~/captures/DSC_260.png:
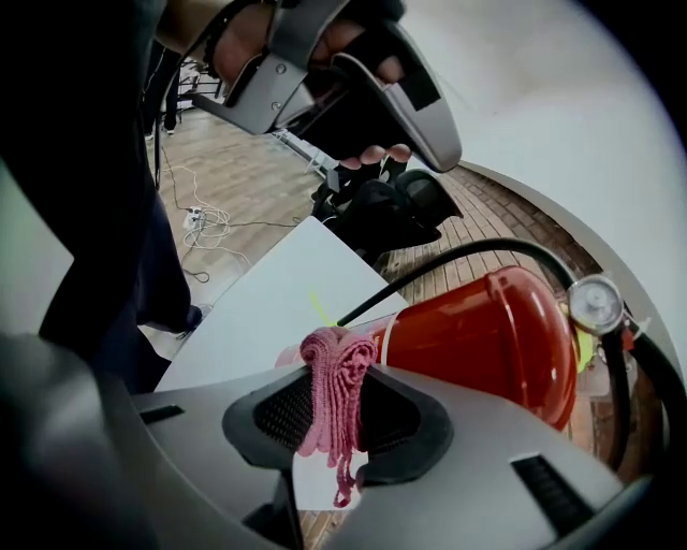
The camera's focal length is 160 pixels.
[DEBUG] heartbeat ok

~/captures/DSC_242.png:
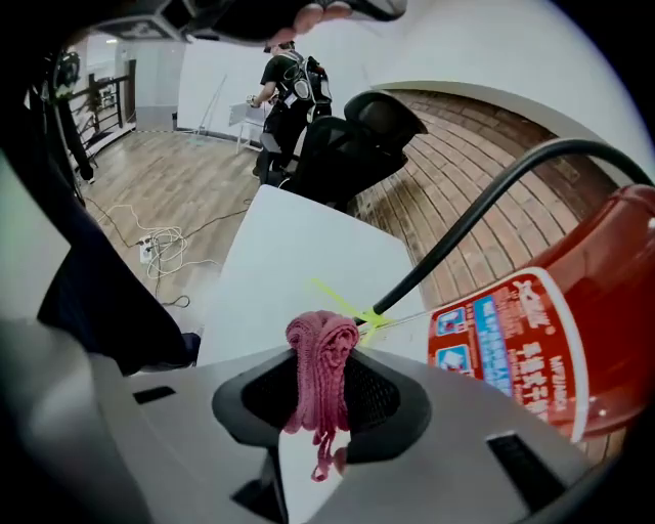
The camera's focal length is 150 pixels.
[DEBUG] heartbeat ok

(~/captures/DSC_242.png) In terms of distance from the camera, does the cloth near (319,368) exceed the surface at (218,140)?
No.
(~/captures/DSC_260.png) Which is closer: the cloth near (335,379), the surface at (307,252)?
The cloth near (335,379).
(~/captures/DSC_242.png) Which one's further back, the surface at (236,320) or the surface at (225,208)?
The surface at (225,208).
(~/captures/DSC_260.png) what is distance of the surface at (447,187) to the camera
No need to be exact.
About 1251 mm.
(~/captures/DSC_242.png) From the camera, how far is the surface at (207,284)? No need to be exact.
About 864 mm.
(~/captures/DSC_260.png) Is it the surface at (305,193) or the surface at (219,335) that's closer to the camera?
The surface at (219,335).
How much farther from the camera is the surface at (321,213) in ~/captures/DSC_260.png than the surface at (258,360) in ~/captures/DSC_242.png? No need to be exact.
880 mm.
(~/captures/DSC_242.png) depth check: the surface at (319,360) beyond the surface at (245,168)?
No.
